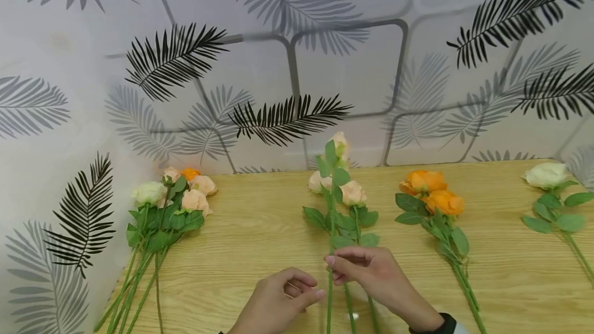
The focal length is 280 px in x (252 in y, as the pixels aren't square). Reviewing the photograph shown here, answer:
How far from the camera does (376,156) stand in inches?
28.41

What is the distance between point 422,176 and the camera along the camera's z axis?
65.9 centimetres

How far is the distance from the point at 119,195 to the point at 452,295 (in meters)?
0.700

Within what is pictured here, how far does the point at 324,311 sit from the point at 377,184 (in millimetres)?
355

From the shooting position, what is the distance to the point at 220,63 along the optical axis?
21.07 inches

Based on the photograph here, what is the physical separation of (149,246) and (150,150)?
0.268 meters

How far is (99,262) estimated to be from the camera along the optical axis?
0.511 meters

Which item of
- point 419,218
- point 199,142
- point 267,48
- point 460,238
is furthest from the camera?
point 199,142

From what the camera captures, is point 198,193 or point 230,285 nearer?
point 230,285

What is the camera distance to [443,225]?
581 millimetres

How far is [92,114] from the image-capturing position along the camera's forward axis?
54.3 cm

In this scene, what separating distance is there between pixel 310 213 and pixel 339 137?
21.6 centimetres

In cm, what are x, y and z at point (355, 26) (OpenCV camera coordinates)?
(9.3, -25.2, 47.9)

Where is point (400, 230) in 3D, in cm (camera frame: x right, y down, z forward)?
(21.9, 14.9, 61.2)

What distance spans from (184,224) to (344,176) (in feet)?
1.283

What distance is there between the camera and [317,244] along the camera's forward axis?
60.6 cm

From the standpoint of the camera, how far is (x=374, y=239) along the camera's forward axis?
578mm

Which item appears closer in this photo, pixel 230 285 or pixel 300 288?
pixel 300 288

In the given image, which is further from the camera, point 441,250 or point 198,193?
point 198,193

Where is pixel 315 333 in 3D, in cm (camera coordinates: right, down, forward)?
(3.2, 31.3, 47.4)

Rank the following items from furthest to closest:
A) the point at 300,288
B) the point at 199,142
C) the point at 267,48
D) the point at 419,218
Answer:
the point at 199,142 → the point at 419,218 → the point at 267,48 → the point at 300,288

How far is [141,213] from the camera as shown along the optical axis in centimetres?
59.7

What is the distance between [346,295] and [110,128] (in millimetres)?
617
